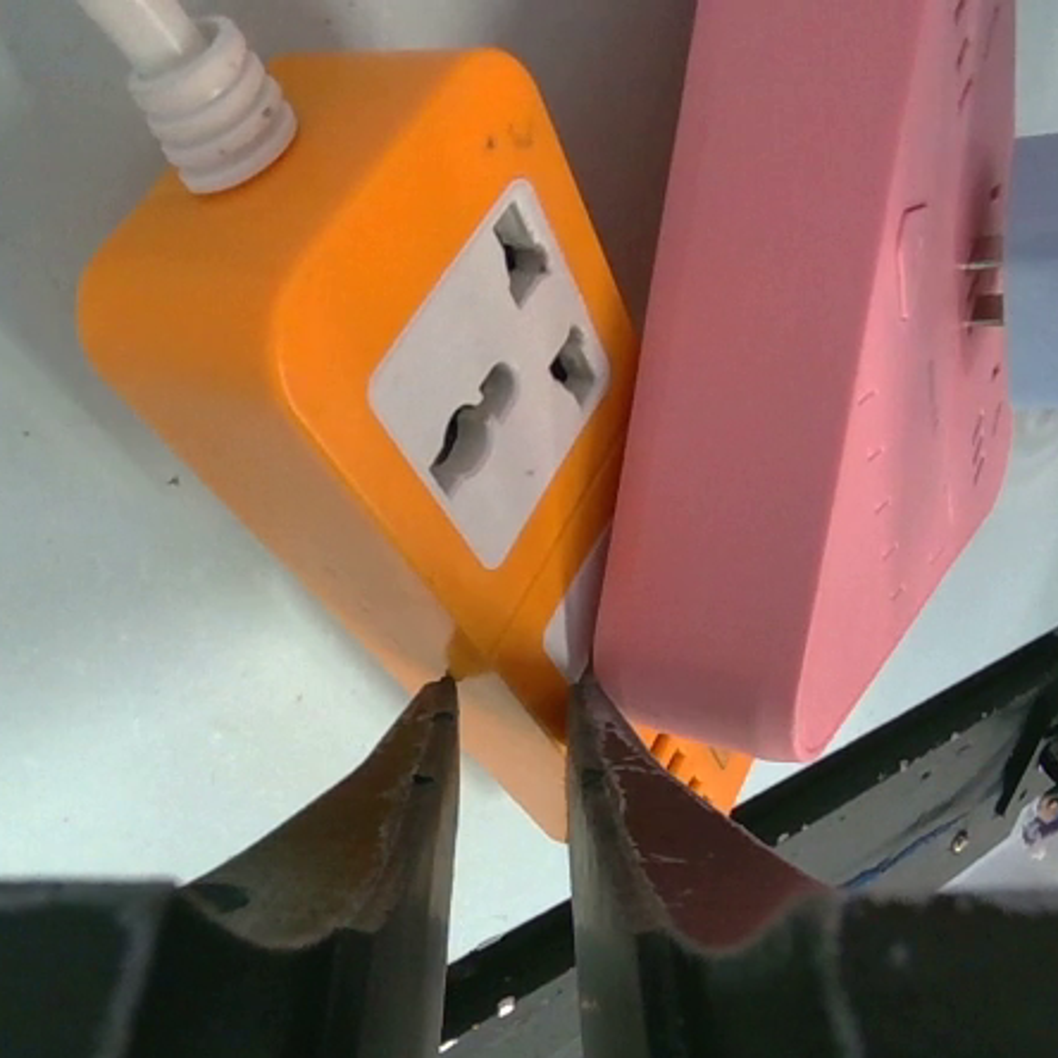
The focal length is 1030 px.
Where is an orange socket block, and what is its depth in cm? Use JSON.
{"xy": [260, 284], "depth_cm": 9.1}
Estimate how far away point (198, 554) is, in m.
0.149
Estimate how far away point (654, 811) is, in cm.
9.4
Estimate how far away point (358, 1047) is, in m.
0.054
